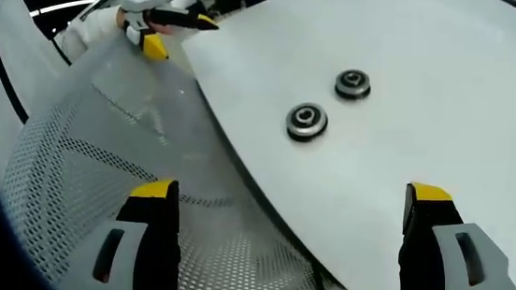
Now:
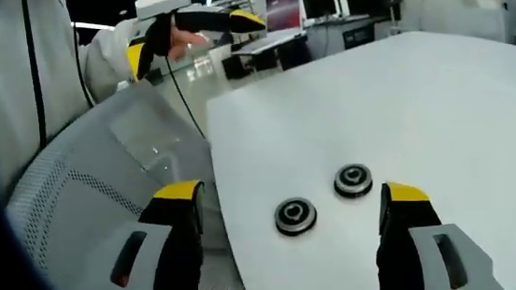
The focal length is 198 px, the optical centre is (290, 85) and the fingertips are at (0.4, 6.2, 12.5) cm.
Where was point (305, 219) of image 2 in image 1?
[317, 122]
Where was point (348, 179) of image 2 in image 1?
[348, 81]
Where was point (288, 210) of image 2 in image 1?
[299, 114]
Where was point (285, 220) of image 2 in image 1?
[298, 124]
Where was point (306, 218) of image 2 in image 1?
[318, 120]
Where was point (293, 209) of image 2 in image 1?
[305, 113]
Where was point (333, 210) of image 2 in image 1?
[338, 113]
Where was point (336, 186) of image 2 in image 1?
[337, 89]
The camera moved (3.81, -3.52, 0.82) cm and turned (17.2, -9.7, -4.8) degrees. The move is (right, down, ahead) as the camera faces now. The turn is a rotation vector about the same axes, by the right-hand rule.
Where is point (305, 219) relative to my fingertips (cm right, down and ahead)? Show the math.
Same point in image 1: (317, 122)
Lens distortion: large, but it mostly cancels out here
With the camera's turn undone = (317, 122) rotated by (-17.2, 9.7, 4.8) degrees = (351, 197)
Parallax in x = 351 - 305 = 46 px
Pixels from centre = 351 - 290 = 61 px
Depth = (focal length * move right - pixels from centre * move ahead) / parallax = (198 * 3.81 - 61 * 0.82) / 46 = (754.38 - 50.02) / 46 = 704.36 / 46 = 15.3 cm
Right of the camera ~ 1.4 cm
Down from the camera ~ 12.4 cm
From the fingertips = (right, down, depth) - fingertips = (1.4, 12.4, 15.3) - (0.4, 6.2, 12.5) = (1.0, 6.2, 2.8) cm
Between the fingers? no
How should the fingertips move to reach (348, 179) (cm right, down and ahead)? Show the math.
Same point in image 1: (348, 81)
Lens distortion: too large to triangulate
Depth by eye ~ 19.2 cm
Right of the camera ~ 6.3 cm
Down from the camera ~ 10.2 cm
From the fingertips = (right, down, depth) - fingertips = (6.3, 10.2, 19.2) - (0.4, 6.2, 12.5) = (5.9, 4.0, 6.7) cm
Between the fingers? no
